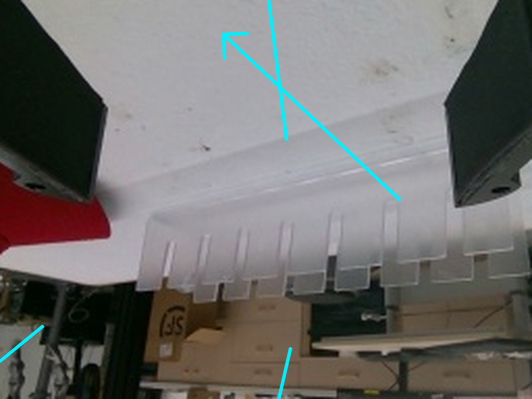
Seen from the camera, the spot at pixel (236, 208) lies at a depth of 35.3 centimeters.
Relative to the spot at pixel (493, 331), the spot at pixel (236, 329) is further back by 199.5 centimeters.
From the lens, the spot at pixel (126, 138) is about 28.7 centimeters away.
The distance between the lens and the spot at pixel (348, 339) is 172.6 centimeters.
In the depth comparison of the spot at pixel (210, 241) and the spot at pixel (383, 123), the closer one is the spot at pixel (383, 123).
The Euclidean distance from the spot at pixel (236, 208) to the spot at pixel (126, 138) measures 10.1 centimeters.
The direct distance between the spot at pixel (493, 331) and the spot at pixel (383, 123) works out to 128.2 centimeters.
